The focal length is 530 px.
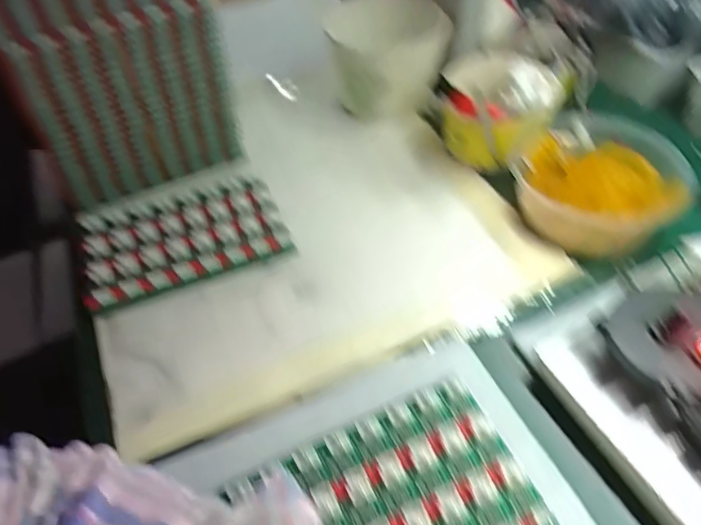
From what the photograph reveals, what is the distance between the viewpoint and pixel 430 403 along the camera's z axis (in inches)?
13.98

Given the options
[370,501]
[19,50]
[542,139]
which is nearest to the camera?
[370,501]

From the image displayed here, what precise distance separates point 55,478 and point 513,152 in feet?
1.36

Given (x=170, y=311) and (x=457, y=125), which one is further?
(x=457, y=125)

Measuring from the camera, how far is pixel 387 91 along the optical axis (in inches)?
23.17

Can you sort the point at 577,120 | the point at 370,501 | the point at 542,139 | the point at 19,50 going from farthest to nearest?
1. the point at 577,120
2. the point at 542,139
3. the point at 19,50
4. the point at 370,501

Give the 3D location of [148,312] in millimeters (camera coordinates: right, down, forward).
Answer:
(-166, 41, 436)

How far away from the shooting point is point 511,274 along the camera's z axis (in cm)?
50.4

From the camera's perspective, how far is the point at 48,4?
1.241 feet

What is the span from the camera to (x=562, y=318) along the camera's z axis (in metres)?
0.39

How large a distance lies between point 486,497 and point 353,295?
0.20 m

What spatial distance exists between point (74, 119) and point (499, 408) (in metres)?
0.41

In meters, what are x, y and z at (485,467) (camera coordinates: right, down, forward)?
(0.082, 0.125, 0.322)

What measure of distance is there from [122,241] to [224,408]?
184 millimetres

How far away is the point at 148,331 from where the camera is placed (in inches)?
16.74

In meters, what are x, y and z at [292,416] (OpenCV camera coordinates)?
(-0.040, 0.107, 0.367)

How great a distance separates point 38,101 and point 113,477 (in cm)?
33.0

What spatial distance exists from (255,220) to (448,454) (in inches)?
10.28

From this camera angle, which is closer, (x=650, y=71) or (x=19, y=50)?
(x=19, y=50)

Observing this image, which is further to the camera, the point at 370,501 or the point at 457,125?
the point at 457,125

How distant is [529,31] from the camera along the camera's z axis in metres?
0.66

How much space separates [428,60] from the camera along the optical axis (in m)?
0.57

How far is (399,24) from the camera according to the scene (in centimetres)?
61.5
